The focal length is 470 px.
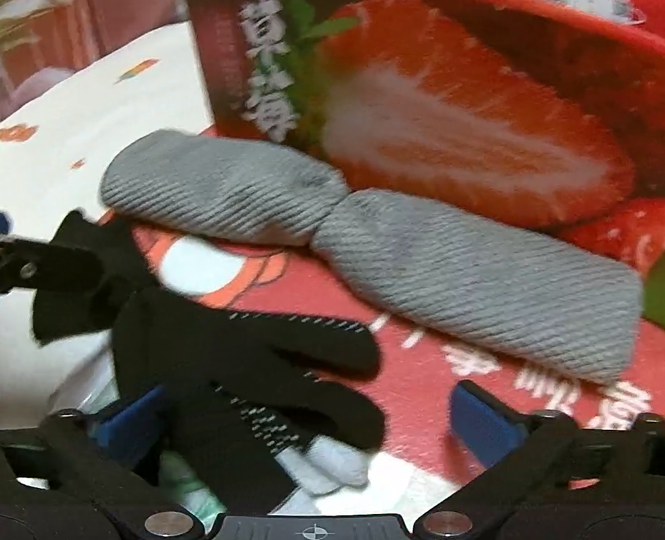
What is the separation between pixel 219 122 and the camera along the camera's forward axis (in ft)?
0.944

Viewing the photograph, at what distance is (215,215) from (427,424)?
142 millimetres

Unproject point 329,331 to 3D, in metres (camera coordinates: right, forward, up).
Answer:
(-0.001, 0.177, -0.023)

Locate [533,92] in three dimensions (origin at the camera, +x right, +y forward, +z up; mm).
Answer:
(78, 161, 68)

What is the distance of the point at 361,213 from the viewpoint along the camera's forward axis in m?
0.213

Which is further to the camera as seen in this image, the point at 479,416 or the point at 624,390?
the point at 624,390

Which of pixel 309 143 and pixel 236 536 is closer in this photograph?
pixel 236 536

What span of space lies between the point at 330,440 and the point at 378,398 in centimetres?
4.0

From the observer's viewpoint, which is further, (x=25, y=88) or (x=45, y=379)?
(x=25, y=88)

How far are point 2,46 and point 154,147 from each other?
280 millimetres

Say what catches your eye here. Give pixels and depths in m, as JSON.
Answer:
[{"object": "red strawberry box", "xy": [459, 85], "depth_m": 0.179}, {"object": "twisted grey knit cloth", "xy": [395, 250], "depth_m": 0.204}, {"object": "black glove", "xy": [256, 389], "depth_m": 0.154}]

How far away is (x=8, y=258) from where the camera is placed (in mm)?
135

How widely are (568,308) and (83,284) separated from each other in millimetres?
196

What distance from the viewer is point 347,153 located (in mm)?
242

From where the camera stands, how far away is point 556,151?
17.2 centimetres

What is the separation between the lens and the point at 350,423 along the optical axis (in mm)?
155

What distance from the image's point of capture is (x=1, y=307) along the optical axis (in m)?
0.226

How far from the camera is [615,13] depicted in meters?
0.274
